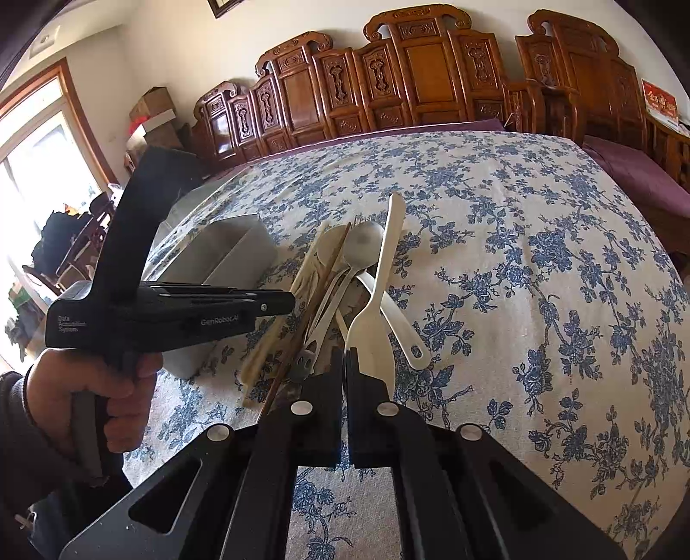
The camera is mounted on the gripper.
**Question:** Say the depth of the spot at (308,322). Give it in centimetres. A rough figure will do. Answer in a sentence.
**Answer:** In camera coordinates, the spot at (308,322) has a depth of 22 centimeters.

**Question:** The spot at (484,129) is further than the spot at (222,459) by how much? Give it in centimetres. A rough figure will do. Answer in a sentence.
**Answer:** The spot at (484,129) is more remote from the camera than the spot at (222,459) by 74 centimeters.

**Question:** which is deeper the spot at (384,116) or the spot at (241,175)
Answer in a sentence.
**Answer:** Measured from the camera, the farther of the spot at (384,116) and the spot at (241,175) is the spot at (384,116).

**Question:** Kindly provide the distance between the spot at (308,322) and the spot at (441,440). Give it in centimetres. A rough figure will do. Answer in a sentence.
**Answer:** The distance from the spot at (308,322) to the spot at (441,440) is 16 centimeters.

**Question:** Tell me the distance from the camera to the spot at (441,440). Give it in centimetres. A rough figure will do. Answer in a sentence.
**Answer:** The camera depth at the spot at (441,440) is 7 centimeters.

